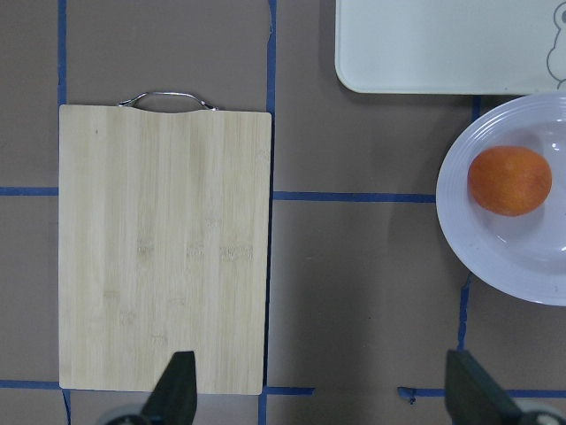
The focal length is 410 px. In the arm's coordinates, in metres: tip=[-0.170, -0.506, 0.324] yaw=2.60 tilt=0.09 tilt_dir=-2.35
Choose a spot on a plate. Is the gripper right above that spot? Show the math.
Plate: pixel (516, 254)
Going straight down, the gripper lands at: (292, 254)
Gap right in the picture ≈ 0.265 m
Gap up in the picture ≈ -0.005 m
Picture right, in the arm's axes = (cos(yaw), sin(yaw)) = (cos(2.60), sin(2.60)) = (-0.857, 0.516)
Picture up, in the arm's axes = (-sin(yaw), cos(yaw)) = (-0.516, -0.857)
Move = gap right × picture right + gap up × picture up = 0.265 × (-0.857, 0.516) + (-0.005) × (-0.516, -0.857) = (-0.225, 0.141) m
Target = tip + move = (-0.170, -0.506) + (-0.225, 0.141) = (-0.395, -0.365) m
Distance to move = √((-0.225)² + 0.141²) = 0.266 m
Lined up (within 0.02 m)? 0.266 ≥ 0.02, so no
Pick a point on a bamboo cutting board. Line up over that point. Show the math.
Bamboo cutting board: pixel (164, 192)
Going straight down, the gripper lands at: (292, 254)
Gap right in the picture ≈ -0.146 m
Gap up in the picture ≈ 0.077 m
Picture right, in the arm's axes = (cos(yaw), sin(yaw)) = (cos(2.60), sin(2.60)) = (-0.857, 0.516)
Picture up, in the arm's axes = (-sin(yaw), cos(yaw)) = (-0.516, -0.857)
Move = gap right × picture right + gap up × picture up = -0.146 × (-0.857, 0.516) + 0.077 × (-0.516, -0.857) = (0.085, -0.141) m
Target = tip + move = (-0.170, -0.506) + (0.085, -0.141) = (-0.085, -0.647) m
Distance to move = √(0.085² + (-0.141)²) = 0.165 m
Already lined up (within 0.02 m)? 0.165 ≥ 0.02, so no
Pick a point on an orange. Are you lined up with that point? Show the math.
Orange: pixel (509, 177)
Going straight down, the gripper lands at: (292, 254)
Gap right in the picture ≈ 0.229 m
Gap up in the picture ≈ 0.084 m
Picture right, in the arm's axes = (cos(yaw), sin(yaw)) = (cos(2.60), sin(2.60)) = (-0.857, 0.516)
Picture up, in the arm's axes = (-sin(yaw), cos(yaw)) = (-0.516, -0.857)
Move = gap right × picture right + gap up × picture up = 0.229 × (-0.857, 0.516) + 0.084 × (-0.516, -0.857) = (-0.240, 0.046) m
Target = tip + move = (-0.170, -0.506) + (-0.240, 0.046) = (-0.410, -0.460) m
Distance to move = √((-0.240)² + 0.046²) = 0.244 m
Lined up (within 0.02 m)? 0.244 ≥ 0.02, so no
